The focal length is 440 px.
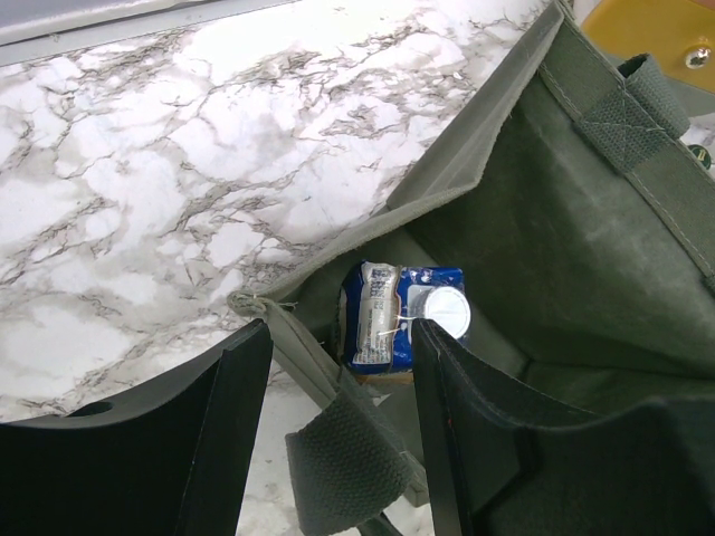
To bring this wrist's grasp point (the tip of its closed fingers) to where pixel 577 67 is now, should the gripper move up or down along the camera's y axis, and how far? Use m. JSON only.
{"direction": "up", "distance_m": 0.126}

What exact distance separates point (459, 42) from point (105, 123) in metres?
0.423

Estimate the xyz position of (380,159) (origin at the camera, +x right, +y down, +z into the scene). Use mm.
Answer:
(21, -131, 500)

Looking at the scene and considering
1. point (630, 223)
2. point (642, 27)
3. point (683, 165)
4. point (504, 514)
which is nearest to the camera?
point (504, 514)

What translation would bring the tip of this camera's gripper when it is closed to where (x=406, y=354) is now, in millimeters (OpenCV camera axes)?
(31, 24, 81)

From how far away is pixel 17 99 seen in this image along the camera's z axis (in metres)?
0.433

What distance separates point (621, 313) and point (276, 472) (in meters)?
0.334

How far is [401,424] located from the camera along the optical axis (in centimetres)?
44.2

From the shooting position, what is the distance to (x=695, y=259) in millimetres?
243

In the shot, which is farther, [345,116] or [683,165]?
[345,116]

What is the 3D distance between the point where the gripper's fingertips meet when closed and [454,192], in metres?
0.074

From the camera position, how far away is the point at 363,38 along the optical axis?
52.3cm

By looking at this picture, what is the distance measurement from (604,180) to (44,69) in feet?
1.731

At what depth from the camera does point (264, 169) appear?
0.471m

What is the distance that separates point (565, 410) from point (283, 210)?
1.386ft

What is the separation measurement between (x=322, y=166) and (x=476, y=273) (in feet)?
0.672

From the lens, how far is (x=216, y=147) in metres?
0.465

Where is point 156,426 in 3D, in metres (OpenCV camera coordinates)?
(-0.031, 0.023, 0.066)

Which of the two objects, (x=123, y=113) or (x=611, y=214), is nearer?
(x=611, y=214)

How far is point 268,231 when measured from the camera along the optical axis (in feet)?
1.511

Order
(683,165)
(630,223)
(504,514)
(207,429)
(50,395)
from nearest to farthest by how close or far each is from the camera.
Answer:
(504,514), (207,429), (683,165), (630,223), (50,395)

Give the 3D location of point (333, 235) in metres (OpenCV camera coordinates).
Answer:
(-0.030, -0.042, 0.472)

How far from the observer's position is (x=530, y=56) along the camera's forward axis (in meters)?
0.206

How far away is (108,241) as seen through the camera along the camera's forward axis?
0.427 metres

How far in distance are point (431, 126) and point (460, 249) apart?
18.7cm

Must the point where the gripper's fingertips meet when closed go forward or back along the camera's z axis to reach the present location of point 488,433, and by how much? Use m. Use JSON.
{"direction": "back", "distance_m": 0.085}

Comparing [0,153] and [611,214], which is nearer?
[611,214]
